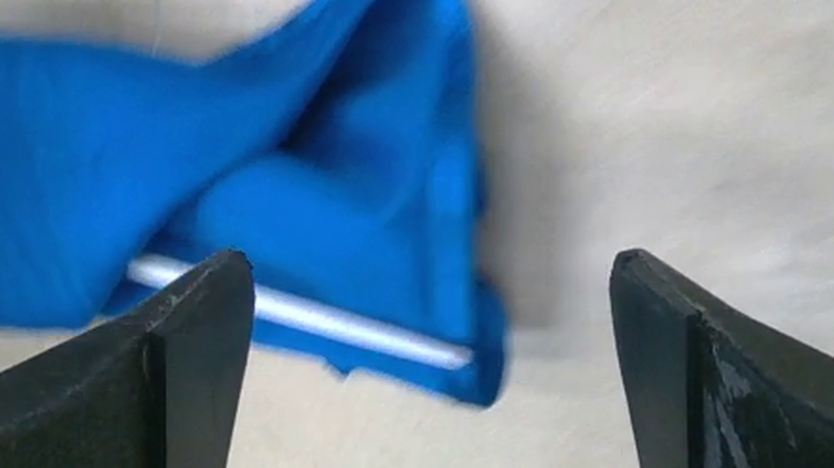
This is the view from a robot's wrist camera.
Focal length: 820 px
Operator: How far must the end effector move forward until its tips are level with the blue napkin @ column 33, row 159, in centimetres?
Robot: ~8 centimetres
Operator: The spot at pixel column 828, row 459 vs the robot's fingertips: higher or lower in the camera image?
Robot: lower
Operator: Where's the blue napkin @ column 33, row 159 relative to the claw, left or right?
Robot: left
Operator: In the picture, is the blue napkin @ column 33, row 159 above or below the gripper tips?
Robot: above
